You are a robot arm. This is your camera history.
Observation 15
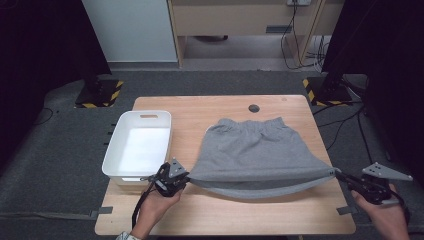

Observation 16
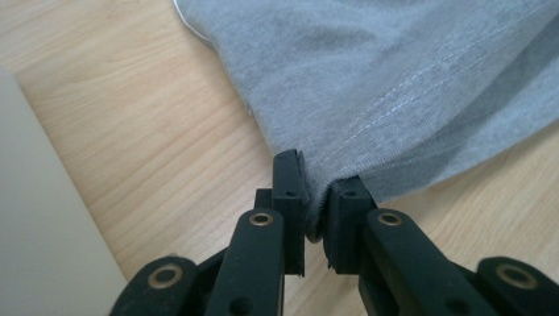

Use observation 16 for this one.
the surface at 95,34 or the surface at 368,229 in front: surface at 368,229
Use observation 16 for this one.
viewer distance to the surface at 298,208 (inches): 3.1
